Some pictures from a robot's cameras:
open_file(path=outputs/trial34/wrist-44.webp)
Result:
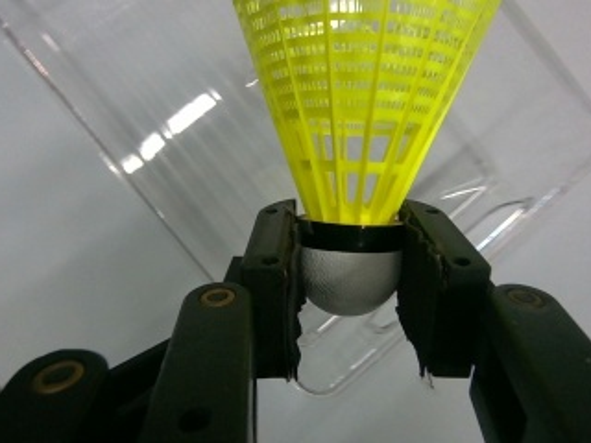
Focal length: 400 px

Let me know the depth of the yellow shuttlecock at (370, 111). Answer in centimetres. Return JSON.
{"estimate_cm": 8.3}
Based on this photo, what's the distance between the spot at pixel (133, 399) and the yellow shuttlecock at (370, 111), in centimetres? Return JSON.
{"estimate_cm": 6.9}
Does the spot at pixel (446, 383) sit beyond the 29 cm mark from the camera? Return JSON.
{"estimate": false}
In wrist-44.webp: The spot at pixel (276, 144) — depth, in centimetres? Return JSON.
{"estimate_cm": 22.2}
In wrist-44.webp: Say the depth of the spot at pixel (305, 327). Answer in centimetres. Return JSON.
{"estimate_cm": 21.7}
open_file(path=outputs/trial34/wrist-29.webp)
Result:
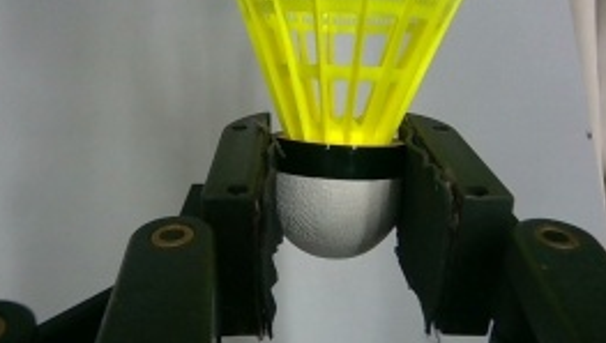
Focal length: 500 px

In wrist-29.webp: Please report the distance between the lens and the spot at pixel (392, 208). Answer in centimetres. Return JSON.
{"estimate_cm": 9.8}
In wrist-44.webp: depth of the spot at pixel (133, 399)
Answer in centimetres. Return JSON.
{"estimate_cm": 6.5}
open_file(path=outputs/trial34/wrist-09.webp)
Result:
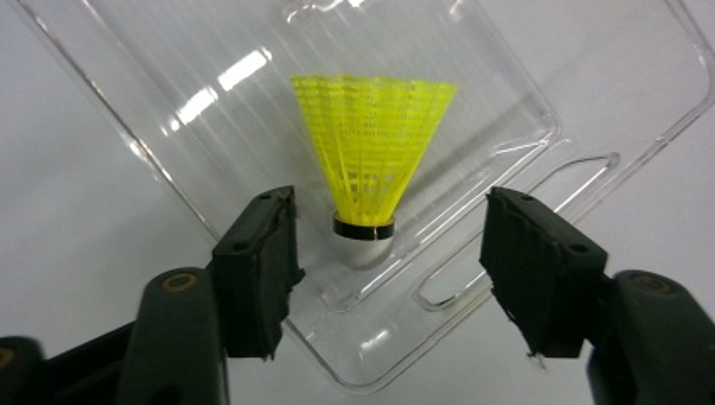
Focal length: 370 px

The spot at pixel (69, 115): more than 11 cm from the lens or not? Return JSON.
{"estimate": true}
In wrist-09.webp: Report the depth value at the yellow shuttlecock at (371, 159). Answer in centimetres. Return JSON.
{"estimate_cm": 14.0}
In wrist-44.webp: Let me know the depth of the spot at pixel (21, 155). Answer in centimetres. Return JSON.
{"estimate_cm": 21.3}
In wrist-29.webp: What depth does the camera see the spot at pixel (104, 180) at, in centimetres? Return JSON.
{"estimate_cm": 19.2}
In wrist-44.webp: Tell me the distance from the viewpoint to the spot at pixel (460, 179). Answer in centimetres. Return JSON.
{"estimate_cm": 22.8}
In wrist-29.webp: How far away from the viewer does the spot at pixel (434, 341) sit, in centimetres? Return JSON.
{"estimate_cm": 19.3}
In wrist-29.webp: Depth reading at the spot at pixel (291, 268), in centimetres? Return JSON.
{"estimate_cm": 19.3}
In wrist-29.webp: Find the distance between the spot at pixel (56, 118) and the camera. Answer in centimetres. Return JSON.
{"estimate_cm": 19.3}
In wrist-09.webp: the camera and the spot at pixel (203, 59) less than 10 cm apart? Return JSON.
{"estimate": false}
